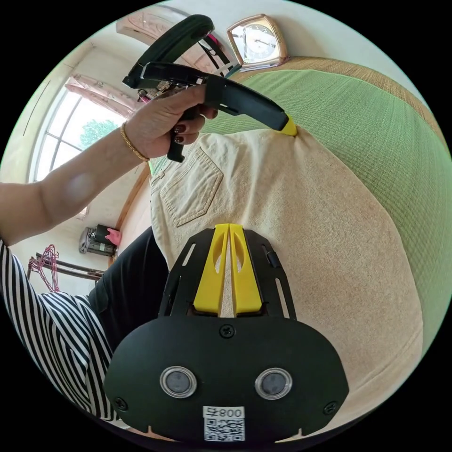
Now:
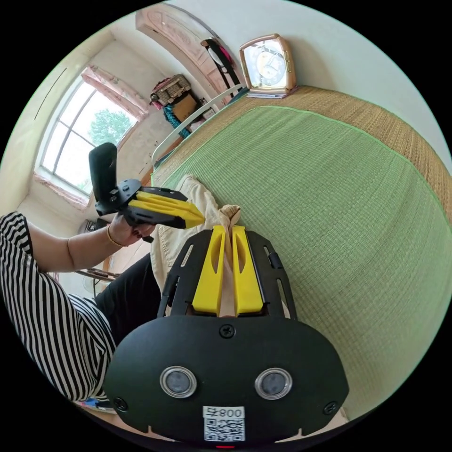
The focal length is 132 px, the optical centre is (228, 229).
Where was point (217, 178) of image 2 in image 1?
[225, 128]
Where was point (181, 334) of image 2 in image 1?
on the gripper
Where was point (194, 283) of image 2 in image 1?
on the gripper
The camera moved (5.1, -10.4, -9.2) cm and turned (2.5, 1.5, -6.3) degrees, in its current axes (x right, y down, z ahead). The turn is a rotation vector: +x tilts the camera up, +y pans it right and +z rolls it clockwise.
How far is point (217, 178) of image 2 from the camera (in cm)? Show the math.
Same point in image 1: (225, 128)
Lens distortion: too large to triangulate
Depth by eye ≈ 42.3 cm
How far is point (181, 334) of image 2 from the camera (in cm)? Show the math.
Same point in image 1: it moves with the camera, so can't triangulate
Depth by eye ≈ 4.2 cm
